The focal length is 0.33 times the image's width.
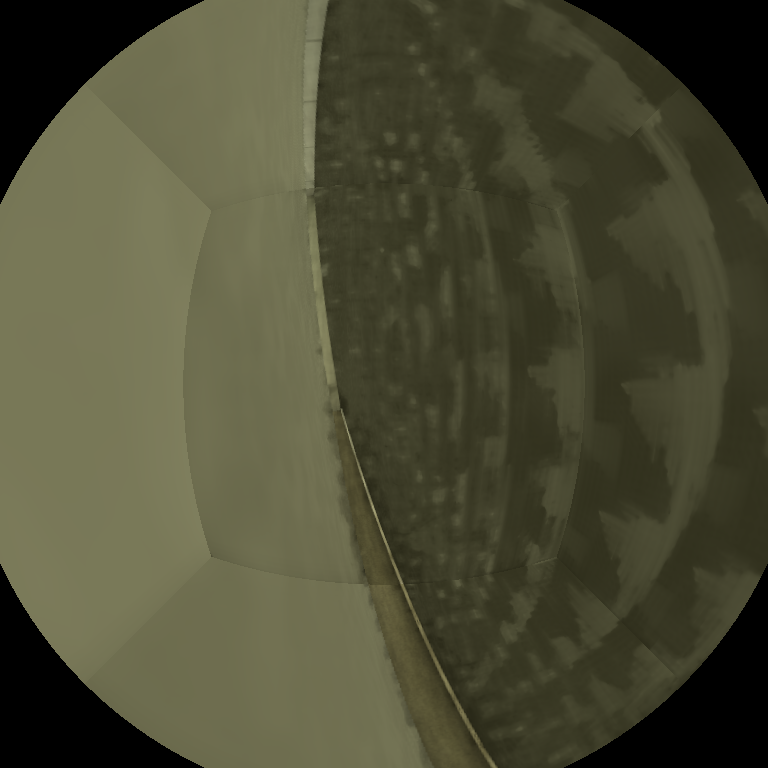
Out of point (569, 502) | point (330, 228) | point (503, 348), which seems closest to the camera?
point (569, 502)

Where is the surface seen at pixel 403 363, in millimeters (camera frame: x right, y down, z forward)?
(20, -21, 261)

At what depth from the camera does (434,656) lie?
0.338 m

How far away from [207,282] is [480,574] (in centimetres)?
22.6

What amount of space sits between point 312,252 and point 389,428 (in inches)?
112.02

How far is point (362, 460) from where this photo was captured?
1072 mm

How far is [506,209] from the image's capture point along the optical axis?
79 mm

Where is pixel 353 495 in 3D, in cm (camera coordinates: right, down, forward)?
(-15.6, 56.9, 121.4)

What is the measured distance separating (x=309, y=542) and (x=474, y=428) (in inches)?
4.26

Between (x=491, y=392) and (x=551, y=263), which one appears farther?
(x=491, y=392)

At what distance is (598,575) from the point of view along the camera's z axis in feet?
0.171

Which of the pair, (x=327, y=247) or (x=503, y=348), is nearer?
(x=503, y=348)

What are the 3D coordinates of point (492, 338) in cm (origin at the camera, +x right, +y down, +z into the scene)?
(5.2, -2.2, 11.3)

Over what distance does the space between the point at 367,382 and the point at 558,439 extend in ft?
1.505

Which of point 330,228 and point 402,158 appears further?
point 330,228

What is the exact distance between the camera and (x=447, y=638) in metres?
0.238

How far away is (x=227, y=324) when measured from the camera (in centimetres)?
5.2

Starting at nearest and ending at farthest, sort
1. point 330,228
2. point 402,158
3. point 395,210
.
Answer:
point 402,158 → point 395,210 → point 330,228

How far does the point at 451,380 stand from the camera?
164mm

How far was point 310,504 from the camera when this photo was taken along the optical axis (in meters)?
0.121

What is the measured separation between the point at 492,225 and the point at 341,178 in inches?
21.55

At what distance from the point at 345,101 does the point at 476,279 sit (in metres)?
0.541

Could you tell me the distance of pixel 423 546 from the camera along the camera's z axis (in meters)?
0.300
